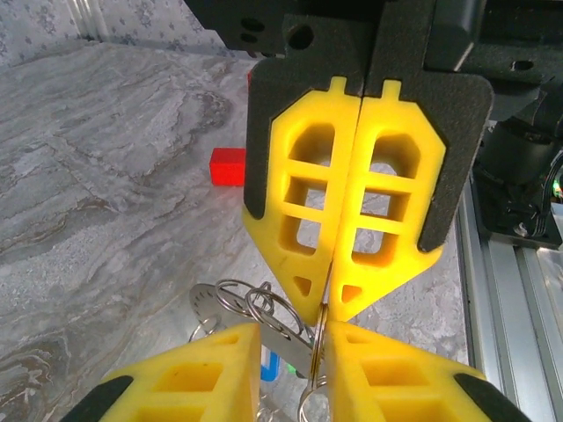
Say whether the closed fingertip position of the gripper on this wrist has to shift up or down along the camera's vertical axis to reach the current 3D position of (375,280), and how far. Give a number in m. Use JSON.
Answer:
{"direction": "up", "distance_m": 0.018}

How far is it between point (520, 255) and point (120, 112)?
0.506 m

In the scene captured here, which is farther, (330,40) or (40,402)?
(40,402)

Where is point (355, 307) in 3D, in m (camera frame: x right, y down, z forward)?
(0.019, 0.026, 0.092)

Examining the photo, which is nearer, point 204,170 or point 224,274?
point 224,274

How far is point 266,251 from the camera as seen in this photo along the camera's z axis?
0.092m

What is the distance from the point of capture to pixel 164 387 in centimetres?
6.2

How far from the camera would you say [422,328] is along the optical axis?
0.846 ft

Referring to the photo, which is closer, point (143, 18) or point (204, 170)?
point (204, 170)

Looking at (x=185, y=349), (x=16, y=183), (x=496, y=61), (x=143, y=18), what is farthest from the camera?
(x=143, y=18)

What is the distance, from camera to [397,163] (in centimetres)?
8.9

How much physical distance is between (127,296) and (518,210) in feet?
1.202

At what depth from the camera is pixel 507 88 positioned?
10.4cm

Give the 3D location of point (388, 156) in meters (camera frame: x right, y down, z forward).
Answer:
(0.027, -0.014, 0.090)

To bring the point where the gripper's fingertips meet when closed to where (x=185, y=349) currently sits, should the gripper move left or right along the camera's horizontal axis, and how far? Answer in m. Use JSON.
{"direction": "left", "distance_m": 0.023}

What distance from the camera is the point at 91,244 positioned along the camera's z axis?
309mm

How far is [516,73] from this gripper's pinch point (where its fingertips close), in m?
0.099

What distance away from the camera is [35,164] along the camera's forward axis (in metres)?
0.389

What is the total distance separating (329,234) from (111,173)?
362 mm

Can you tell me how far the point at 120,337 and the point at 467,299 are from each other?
0.269 metres

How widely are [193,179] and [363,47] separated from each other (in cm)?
32.3

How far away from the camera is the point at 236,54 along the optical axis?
2.055ft

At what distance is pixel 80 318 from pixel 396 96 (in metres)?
0.279

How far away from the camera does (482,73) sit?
0.332 feet

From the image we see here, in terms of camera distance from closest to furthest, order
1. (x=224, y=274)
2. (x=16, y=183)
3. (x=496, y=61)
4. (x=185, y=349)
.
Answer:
1. (x=185, y=349)
2. (x=496, y=61)
3. (x=224, y=274)
4. (x=16, y=183)

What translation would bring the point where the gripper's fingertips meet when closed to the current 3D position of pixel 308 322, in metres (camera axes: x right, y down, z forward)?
(0.005, -0.004, 0.004)

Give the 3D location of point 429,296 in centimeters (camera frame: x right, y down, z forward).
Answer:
(11.6, 6.9, 27.8)
